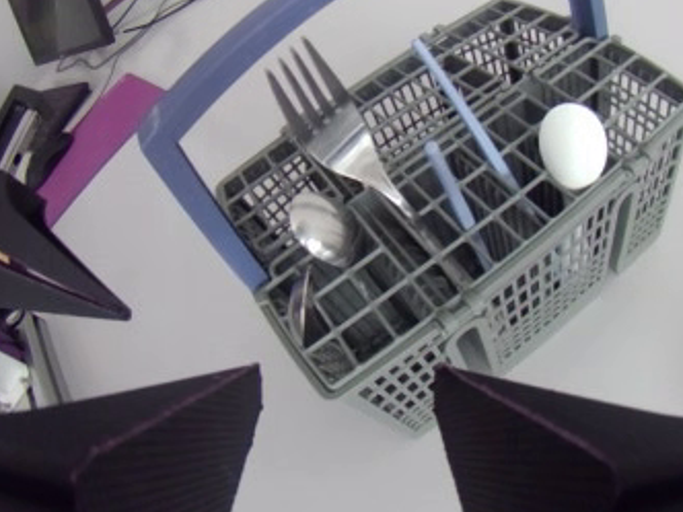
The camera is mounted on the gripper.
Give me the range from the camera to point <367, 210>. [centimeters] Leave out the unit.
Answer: 19.9
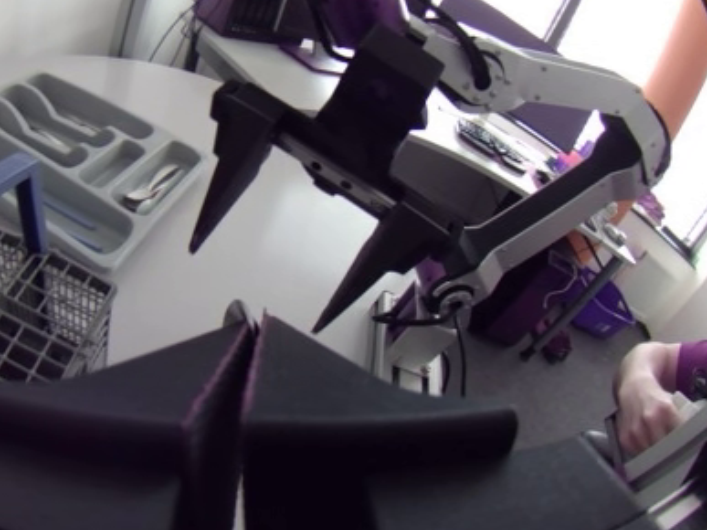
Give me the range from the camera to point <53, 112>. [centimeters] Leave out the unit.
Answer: 48.1
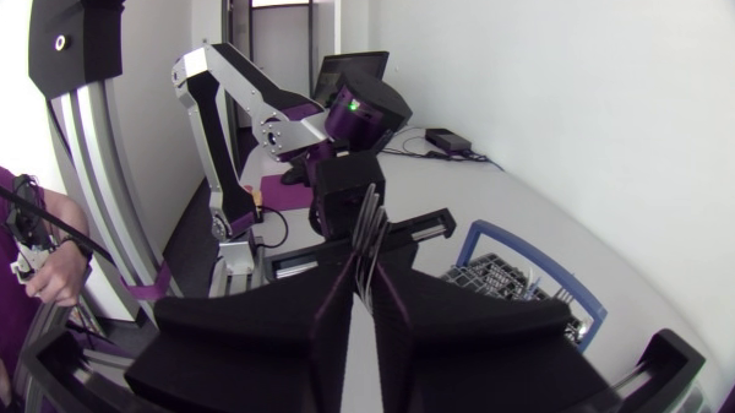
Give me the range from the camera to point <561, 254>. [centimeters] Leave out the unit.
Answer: 57.5
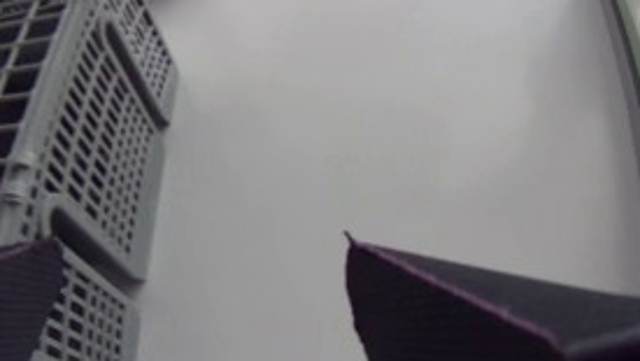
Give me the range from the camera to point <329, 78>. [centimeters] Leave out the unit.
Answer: 31.1
